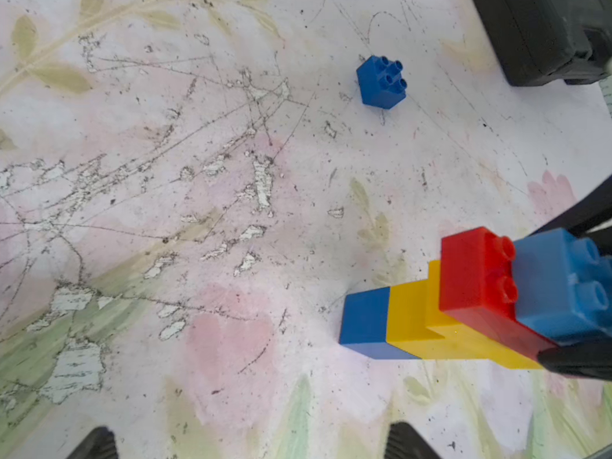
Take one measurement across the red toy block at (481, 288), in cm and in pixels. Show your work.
Real span ≈ 4.9 cm
Opposite edges: (457, 233), (506, 346)
Apparent span = sqrt((506 - 457)^2 + (346 - 233)^2) = 123 px
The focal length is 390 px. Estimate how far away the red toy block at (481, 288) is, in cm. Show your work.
Distance = focal length * real span / apparent span = 390 * 4.9 / 123 = 15.5 cm
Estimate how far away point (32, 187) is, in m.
0.191
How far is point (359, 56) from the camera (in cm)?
34.2
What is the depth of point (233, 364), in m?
0.214
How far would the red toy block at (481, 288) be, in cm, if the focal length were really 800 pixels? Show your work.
Distance = focal length * real span / apparent span = 800 * 4.9 / 123 = 31.9 cm
